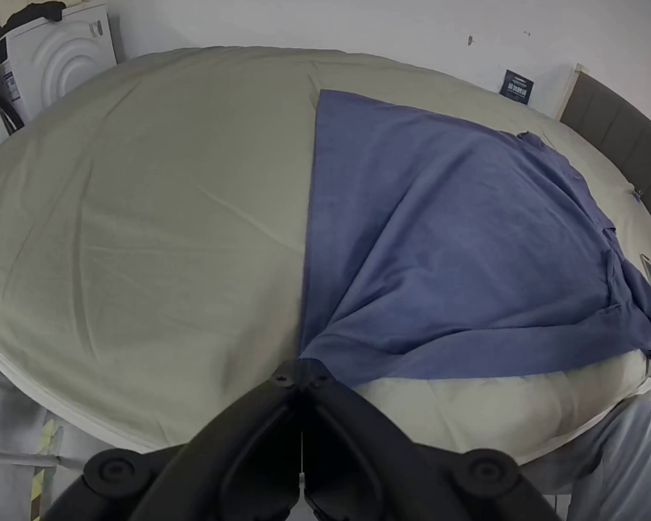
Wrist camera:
Q: Tell me how far into the scene the point at (199, 155) sits, measured from the camera.
[A] 13.1 inches [B] 26.9 inches
A: [A]
Q: What's the range from the camera to the point at (275, 199)?
[A] 11.7 inches [B] 21.9 inches
A: [A]
Q: Please report the distance between the lens and the point at (203, 264).
[A] 2.0 inches [B] 19.9 inches [C] 4.3 inches [D] 9.2 inches
A: [D]
